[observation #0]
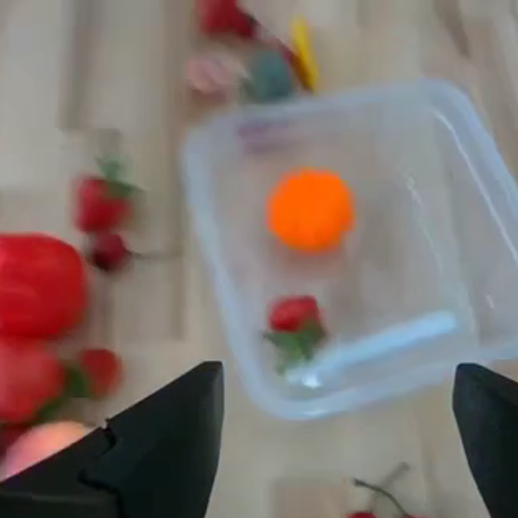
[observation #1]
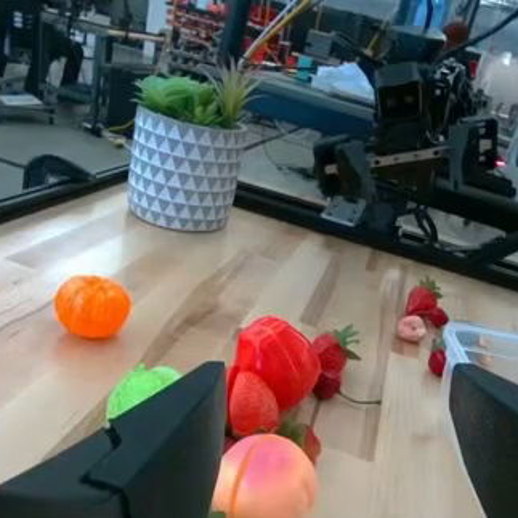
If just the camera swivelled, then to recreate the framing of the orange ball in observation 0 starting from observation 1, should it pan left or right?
left

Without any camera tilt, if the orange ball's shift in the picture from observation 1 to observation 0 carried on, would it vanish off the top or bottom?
top

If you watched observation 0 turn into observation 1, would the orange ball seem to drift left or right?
left

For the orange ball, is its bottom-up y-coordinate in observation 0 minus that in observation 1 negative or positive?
positive

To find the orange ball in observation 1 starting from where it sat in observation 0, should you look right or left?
left

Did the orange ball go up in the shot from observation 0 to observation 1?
no

